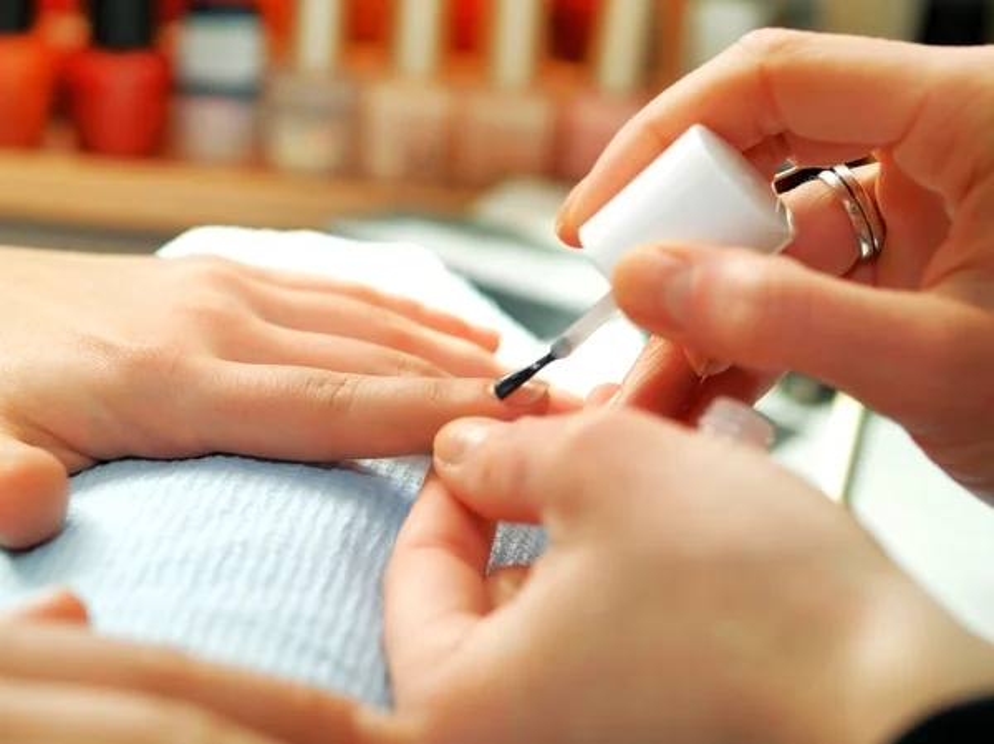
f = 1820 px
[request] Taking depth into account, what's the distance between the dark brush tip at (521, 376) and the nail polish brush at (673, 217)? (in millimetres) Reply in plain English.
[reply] Around 44 mm.
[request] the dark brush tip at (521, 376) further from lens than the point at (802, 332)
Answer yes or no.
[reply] Yes.
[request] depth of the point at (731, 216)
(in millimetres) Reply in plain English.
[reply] The depth is 288 mm.
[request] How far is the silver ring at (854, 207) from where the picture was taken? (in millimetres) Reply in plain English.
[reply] Roughly 359 mm from the viewpoint.
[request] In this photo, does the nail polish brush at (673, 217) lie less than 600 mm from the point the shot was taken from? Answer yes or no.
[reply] Yes.
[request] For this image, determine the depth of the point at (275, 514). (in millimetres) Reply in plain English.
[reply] Looks like 298 mm.
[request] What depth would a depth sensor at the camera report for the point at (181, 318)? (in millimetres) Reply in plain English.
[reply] 342 mm.
